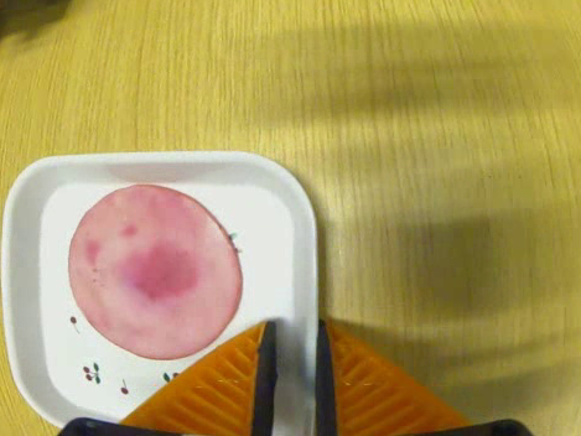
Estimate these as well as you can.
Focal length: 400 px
> Distance of the point at [13, 161] from camera < 8 centimetres?
Nope.
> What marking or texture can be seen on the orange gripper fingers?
Raised parallel ridges.
> depth from camera for the point at [53, 218]
Round it. Spell it out.
Seventeen centimetres.
> What's the additional depth of the point at [53, 192] compared with the spot at pixel [493, 122]? Round it. Spell it out.
Three centimetres.
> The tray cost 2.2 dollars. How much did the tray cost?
2.2 dollars.
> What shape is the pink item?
Round, like a flat disc.
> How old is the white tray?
The photo can't show its age.
